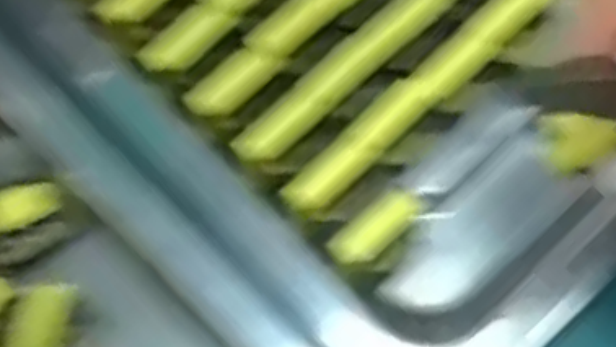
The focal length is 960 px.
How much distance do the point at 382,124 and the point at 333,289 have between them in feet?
0.161

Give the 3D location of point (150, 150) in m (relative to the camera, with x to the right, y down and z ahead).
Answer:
(-0.045, -0.006, 0.288)

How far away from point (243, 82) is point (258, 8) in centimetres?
2.5

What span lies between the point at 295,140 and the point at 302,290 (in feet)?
0.147

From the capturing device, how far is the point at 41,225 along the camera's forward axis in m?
0.284

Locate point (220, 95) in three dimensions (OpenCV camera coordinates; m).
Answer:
(-0.025, -0.023, 0.288)

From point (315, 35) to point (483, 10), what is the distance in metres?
0.052

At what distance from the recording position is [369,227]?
272 millimetres

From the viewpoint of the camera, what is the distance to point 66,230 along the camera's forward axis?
286 millimetres

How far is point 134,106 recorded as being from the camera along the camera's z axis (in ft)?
0.960

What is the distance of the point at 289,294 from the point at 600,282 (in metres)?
0.122

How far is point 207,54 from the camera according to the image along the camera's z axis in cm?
29.6

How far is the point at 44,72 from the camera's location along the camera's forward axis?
0.301 meters

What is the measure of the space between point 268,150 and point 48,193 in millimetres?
65

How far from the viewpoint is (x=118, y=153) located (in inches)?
11.30

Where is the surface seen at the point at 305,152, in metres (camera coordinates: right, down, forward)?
(-0.001, -0.006, 0.287)

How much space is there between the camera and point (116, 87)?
295mm

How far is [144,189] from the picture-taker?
0.282 metres
